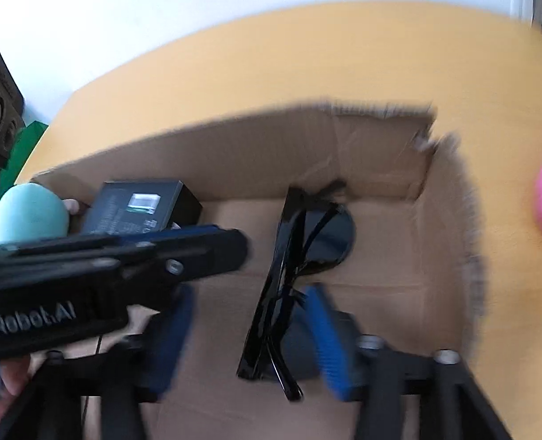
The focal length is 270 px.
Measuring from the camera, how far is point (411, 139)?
0.119m

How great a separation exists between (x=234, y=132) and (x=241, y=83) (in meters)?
0.116

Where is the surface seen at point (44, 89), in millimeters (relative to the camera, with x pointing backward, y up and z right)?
(-616, 457, -772)

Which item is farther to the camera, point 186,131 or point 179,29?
point 179,29

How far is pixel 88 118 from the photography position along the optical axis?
1.072ft

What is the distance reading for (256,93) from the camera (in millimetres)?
206

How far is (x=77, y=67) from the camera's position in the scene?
561 mm

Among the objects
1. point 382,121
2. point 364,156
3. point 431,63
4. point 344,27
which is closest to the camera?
point 382,121

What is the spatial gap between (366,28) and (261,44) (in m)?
0.114

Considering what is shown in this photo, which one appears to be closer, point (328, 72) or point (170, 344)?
point (170, 344)

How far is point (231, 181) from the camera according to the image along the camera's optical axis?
165 millimetres

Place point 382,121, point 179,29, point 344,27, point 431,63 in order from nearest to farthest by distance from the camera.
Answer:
point 382,121
point 431,63
point 344,27
point 179,29

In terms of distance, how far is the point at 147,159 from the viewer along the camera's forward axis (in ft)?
0.520

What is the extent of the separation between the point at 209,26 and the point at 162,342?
0.463m

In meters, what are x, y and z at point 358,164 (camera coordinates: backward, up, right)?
(-0.141, 0.030, 0.048)

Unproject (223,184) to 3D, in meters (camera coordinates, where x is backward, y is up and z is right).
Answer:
(-0.168, 0.023, -0.030)

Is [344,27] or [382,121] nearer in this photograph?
[382,121]

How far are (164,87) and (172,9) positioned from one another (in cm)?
37.2

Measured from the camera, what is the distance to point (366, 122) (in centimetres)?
11.8

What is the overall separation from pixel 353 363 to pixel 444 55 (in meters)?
0.247

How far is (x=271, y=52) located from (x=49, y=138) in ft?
1.446

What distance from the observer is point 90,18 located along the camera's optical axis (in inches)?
16.92

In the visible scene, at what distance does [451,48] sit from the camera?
17.2cm
